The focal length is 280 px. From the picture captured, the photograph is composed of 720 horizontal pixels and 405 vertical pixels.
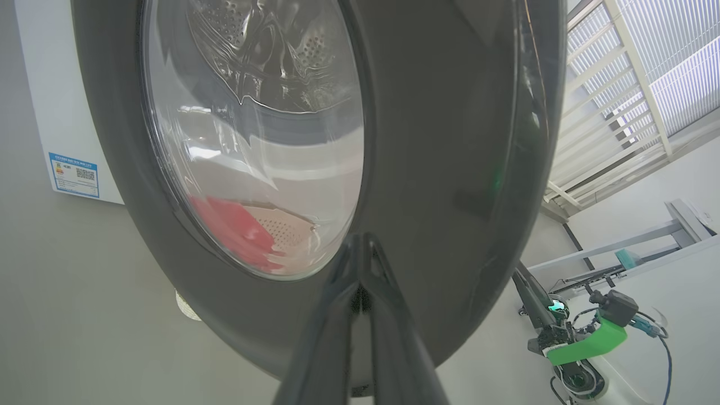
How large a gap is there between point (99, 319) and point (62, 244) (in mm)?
170

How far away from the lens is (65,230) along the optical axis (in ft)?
1.70

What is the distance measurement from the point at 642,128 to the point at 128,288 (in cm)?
285.8

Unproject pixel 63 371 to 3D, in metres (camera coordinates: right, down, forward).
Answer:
(-0.482, 0.284, 0.406)

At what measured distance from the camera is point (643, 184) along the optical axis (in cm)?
220.9

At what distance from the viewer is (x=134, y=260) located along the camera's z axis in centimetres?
55.7

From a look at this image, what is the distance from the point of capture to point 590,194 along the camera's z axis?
2407 millimetres

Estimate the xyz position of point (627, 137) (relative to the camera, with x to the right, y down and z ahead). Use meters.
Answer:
(1.936, -0.429, 1.917)

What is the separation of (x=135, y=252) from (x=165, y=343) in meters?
0.20

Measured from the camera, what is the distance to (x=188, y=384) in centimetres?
48.9

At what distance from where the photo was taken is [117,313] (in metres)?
0.49

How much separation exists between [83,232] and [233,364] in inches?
16.03

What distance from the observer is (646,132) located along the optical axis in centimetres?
188.0

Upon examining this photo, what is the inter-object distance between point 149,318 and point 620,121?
8.704 feet

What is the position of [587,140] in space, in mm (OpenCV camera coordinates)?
(1654, -409, 1955)

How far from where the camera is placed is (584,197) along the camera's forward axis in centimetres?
243.9

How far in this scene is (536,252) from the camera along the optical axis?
1885mm
